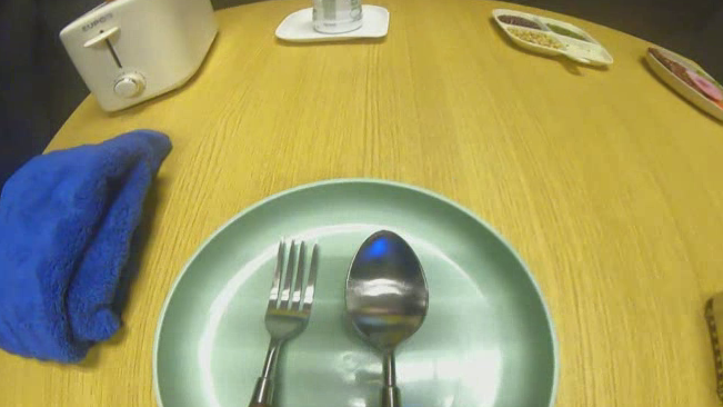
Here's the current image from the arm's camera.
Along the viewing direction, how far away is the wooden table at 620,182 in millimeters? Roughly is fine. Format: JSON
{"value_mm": 249}
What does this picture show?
It shows a wooden table set with a green plate holding a fork and spoon, surrounded by a blue towel, a white toaster and several small dishes.
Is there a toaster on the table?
Yes, a white toaster is at the upper left.
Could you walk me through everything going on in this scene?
A light wooden table holds a pale green plate with a fork and a spoon lying on it. A crumpled blue towel sits to the left, with a white toaster behind it. Toward the back are a clear container on a white dish and, to the right, divided dishes holding what looks like food.
